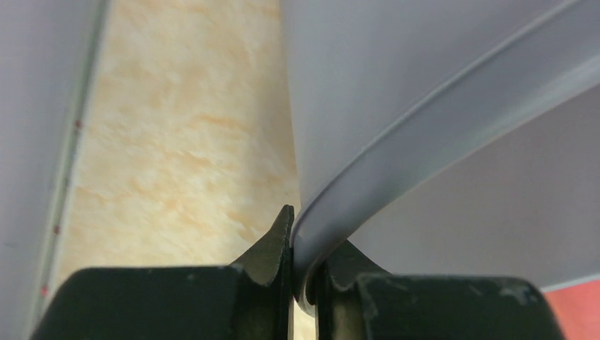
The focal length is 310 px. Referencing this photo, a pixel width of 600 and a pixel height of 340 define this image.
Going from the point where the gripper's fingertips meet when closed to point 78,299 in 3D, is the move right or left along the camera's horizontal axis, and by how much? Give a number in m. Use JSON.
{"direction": "left", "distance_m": 0.023}

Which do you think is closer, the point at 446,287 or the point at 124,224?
the point at 446,287

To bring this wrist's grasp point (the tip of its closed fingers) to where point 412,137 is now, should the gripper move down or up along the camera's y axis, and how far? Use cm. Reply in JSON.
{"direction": "up", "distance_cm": 2.6}

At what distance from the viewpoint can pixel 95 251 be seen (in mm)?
363

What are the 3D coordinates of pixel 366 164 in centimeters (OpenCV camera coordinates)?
(1.4, -0.1, 6.8)

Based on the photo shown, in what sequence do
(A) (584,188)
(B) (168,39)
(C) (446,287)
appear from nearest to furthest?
(C) (446,287), (A) (584,188), (B) (168,39)

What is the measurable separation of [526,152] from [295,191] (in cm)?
23.1

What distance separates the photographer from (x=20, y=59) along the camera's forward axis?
0.320 meters

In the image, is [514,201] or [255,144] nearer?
[514,201]

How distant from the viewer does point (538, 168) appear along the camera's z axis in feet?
0.715

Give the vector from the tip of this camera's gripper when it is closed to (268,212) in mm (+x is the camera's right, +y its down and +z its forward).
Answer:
(-44, 31, 220)

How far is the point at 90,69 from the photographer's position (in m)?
0.362

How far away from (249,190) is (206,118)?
100 millimetres

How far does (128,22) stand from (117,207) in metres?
0.220

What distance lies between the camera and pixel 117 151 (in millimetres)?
360

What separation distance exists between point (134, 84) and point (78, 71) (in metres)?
0.073

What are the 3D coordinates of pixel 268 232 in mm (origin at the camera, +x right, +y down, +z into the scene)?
(-12, 21, 104)

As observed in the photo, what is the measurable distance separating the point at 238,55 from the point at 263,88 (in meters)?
0.049

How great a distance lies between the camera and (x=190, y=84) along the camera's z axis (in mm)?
361

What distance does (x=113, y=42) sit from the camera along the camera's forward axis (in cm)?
35.7

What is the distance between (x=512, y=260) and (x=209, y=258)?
1.012 ft

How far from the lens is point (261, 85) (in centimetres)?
36.4

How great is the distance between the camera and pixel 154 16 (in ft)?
1.172

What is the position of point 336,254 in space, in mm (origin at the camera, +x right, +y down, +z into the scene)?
(10, 26, 93)

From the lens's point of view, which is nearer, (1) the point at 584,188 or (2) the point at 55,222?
(1) the point at 584,188

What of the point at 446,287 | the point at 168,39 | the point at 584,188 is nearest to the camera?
the point at 446,287

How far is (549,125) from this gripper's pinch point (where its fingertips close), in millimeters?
194
